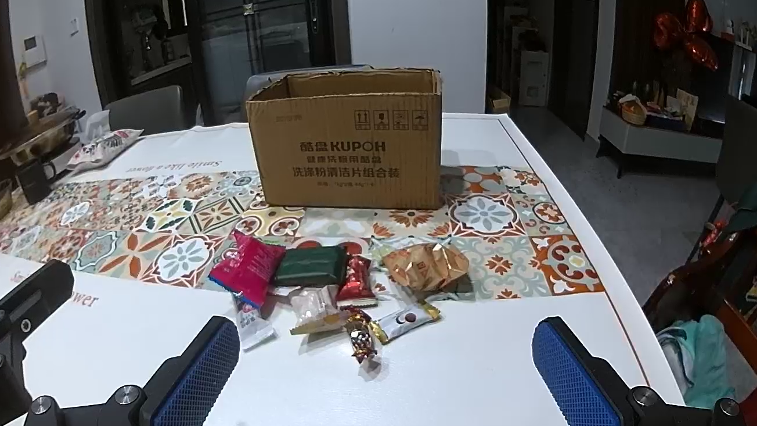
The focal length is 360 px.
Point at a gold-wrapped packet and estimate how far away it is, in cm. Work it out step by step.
Position in the image: (424, 265)
Opposite edges: (391, 279), (464, 255)
Apparent size = sqrt((464 - 391)^2 + (279 - 255)^2) = 77 px
Real size: about 7.2 cm
Depth = focal length * real size / apparent size = 360 * 7.2 / 77 = 33.7 cm
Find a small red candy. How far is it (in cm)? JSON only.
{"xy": [357, 283], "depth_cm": 31.9}
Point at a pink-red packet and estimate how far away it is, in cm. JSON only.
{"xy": [247, 262], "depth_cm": 30.9}
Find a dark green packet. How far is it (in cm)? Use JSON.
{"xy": [311, 265], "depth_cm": 33.5}
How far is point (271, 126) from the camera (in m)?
0.406
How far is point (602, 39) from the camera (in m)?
2.086
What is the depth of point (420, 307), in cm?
30.2
